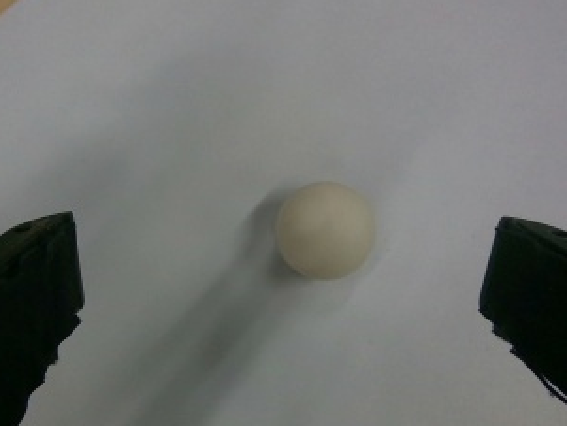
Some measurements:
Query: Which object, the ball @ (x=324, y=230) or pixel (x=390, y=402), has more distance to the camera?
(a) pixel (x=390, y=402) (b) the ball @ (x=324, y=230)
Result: (a)
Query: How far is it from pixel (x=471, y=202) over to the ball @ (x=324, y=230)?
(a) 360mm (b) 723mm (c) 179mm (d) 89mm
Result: (d)
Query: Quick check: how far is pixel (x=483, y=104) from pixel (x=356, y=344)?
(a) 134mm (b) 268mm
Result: (a)
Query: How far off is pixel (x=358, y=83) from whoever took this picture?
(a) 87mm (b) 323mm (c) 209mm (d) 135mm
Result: (c)
